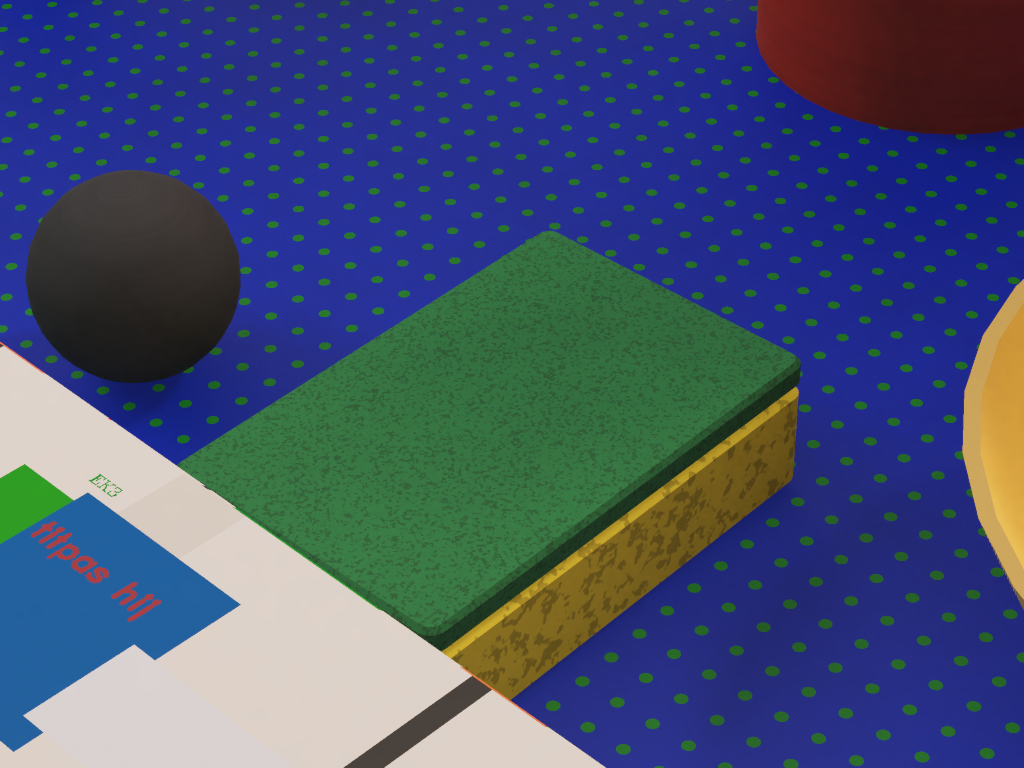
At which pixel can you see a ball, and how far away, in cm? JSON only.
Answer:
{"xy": [133, 276], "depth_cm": 50.2}

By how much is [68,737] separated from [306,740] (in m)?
0.03

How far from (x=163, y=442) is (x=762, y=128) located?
0.561 feet

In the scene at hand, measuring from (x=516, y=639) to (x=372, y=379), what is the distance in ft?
0.20

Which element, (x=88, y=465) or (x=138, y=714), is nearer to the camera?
(x=138, y=714)

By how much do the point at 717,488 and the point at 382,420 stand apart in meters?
0.06

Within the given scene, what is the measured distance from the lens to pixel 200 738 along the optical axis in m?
0.32

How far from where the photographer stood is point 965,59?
23.12 inches

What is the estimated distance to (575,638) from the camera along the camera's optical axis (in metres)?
0.46

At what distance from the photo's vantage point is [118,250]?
502 millimetres

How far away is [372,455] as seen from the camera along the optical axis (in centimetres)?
46.4

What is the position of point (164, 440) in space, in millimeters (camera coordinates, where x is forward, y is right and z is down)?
(516, -70, 11)

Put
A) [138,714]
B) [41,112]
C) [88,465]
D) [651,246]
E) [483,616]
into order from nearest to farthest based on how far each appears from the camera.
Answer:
[138,714]
[88,465]
[483,616]
[651,246]
[41,112]

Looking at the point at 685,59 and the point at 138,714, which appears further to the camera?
the point at 685,59

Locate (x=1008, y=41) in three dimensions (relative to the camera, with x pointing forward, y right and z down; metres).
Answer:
(0.585, 0.113, -0.078)

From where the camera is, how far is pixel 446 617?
43.0 centimetres

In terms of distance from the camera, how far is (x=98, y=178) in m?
0.52

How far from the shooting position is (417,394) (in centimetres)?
47.7
